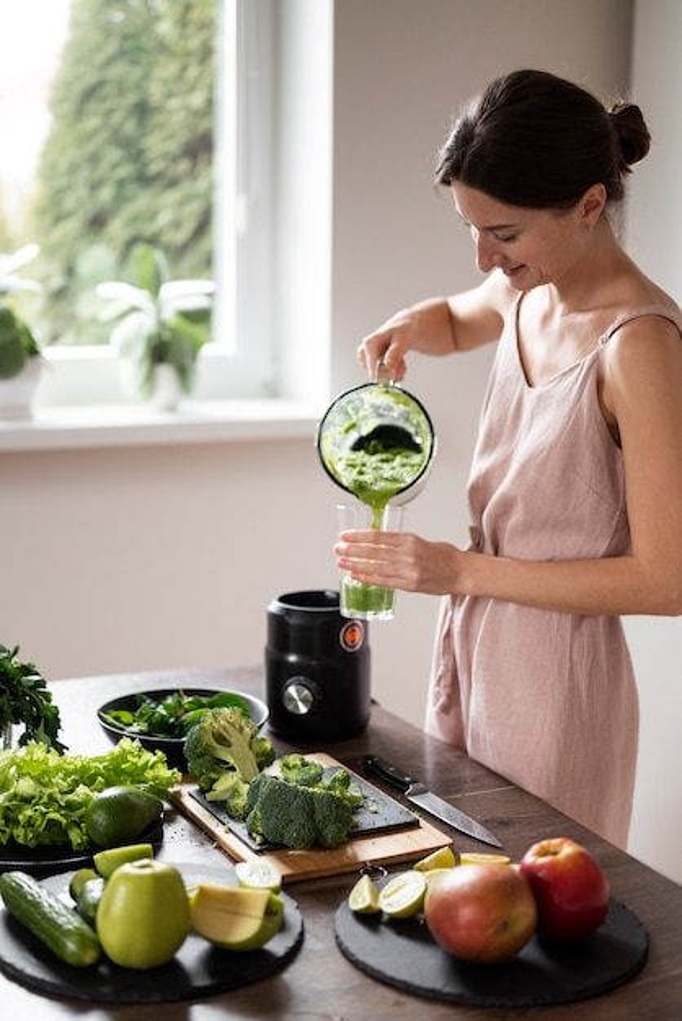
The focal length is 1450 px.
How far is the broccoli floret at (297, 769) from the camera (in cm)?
171.2
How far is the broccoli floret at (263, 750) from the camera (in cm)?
180.8
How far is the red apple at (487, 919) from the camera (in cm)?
131.4
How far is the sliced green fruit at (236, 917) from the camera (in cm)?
136.8
